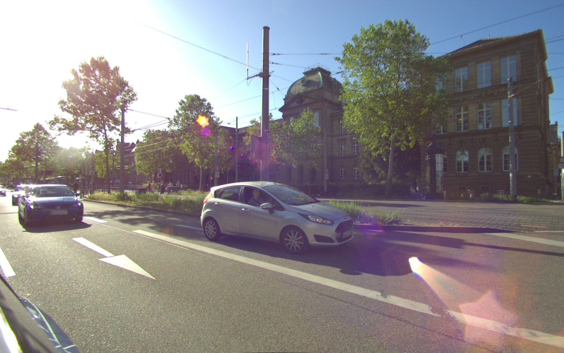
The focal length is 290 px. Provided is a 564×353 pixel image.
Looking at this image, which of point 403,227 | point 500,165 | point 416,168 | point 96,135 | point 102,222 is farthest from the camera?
point 416,168

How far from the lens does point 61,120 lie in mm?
23404

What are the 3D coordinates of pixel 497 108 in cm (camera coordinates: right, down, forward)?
(2381, -706, 3176)

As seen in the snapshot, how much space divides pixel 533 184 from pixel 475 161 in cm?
544

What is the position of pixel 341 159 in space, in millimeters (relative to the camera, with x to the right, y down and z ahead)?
(13487, -3198, 61525)

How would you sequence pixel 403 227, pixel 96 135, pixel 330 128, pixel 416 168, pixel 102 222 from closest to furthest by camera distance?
pixel 403 227 < pixel 102 222 < pixel 96 135 < pixel 416 168 < pixel 330 128

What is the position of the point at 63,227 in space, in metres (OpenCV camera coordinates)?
(-7.55, 1.78, 10.33)

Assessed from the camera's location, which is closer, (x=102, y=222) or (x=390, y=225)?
(x=390, y=225)

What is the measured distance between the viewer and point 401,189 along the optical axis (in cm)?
2865

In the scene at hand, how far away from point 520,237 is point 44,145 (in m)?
70.6

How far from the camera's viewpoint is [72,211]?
11.6 meters

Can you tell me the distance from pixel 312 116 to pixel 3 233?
3085 cm

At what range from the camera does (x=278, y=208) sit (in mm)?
6191

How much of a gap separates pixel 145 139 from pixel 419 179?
205 feet

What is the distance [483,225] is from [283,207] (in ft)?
21.5

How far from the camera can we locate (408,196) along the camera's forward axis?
2828 cm

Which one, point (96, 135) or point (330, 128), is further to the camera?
point (330, 128)

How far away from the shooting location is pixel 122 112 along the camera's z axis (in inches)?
914

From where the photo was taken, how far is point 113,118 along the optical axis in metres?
23.1

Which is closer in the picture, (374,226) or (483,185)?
(374,226)

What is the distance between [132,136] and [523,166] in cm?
3851

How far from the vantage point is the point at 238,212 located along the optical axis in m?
6.67

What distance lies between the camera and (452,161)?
3449cm
